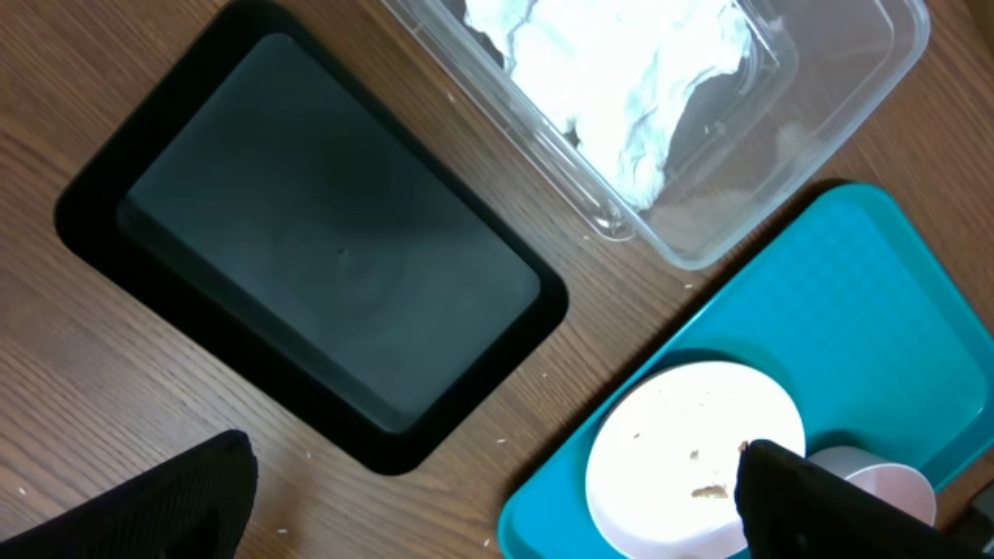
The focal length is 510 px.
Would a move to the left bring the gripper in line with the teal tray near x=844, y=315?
No.

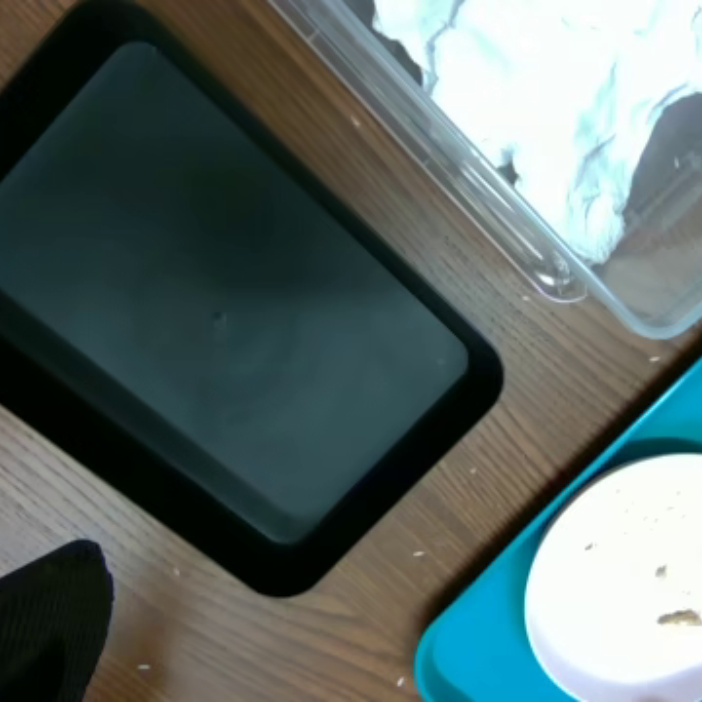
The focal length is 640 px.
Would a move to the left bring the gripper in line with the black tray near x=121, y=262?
Yes.

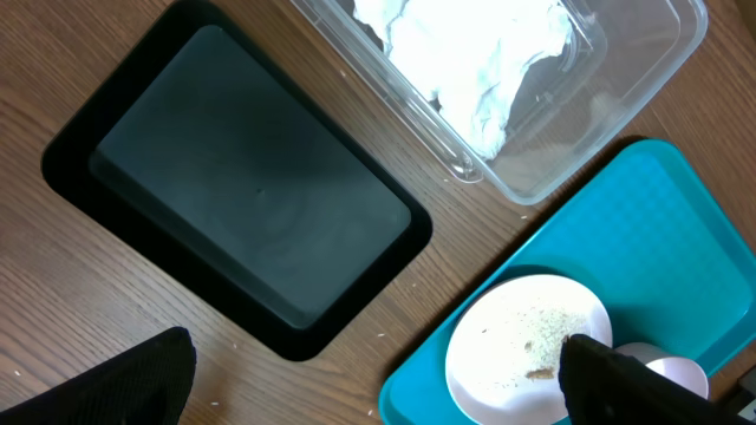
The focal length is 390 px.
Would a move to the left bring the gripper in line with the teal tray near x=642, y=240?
No.

